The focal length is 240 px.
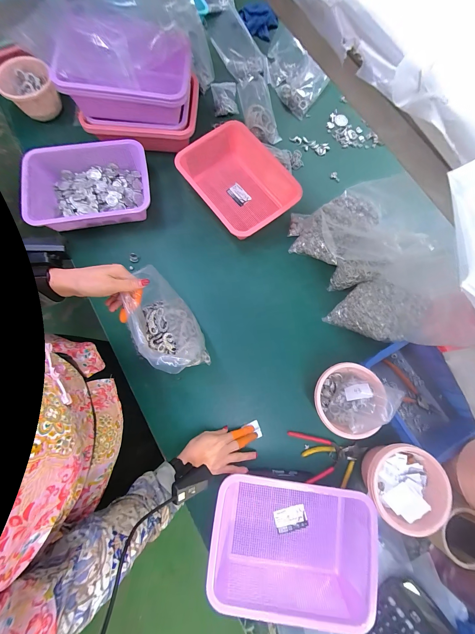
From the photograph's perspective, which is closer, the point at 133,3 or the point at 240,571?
the point at 240,571

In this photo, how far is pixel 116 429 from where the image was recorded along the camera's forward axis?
41.7cm

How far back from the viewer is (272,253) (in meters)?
0.681

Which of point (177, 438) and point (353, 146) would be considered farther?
point (353, 146)

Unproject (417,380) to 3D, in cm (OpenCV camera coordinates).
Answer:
(46.4, 16.2, 61.4)

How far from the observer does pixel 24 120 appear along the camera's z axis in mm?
717

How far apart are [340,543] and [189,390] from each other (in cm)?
47.2

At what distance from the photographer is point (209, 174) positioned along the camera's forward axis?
70.5 centimetres

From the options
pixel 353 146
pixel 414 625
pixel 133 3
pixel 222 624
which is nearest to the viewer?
pixel 414 625

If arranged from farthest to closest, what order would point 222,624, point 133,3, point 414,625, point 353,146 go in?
point 222,624 > point 353,146 > point 133,3 > point 414,625

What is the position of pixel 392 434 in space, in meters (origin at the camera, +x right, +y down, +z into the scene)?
(0.371, 0.280, 0.570)

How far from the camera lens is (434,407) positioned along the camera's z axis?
598 millimetres

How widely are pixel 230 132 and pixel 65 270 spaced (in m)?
0.581

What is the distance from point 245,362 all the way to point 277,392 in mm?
116

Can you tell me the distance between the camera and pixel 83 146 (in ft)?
2.085

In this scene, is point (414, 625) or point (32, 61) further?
point (32, 61)

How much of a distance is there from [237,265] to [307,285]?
203 mm

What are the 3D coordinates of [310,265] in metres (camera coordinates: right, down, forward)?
(0.204, -0.144, 0.667)

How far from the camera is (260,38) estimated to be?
84.5 centimetres

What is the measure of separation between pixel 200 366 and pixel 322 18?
61.5 cm

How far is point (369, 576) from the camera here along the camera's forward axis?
461 millimetres

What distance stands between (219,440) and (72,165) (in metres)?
0.823

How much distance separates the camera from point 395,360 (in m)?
0.614
